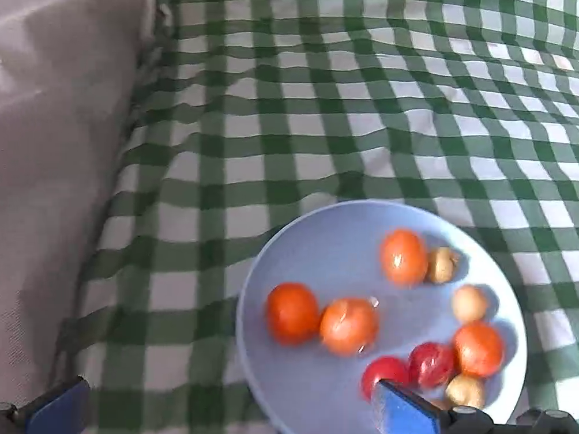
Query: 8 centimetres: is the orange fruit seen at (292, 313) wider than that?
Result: no
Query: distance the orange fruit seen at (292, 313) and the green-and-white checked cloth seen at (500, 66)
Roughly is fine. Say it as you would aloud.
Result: forty-seven centimetres
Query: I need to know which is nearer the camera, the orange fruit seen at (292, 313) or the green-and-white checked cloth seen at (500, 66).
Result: the orange fruit
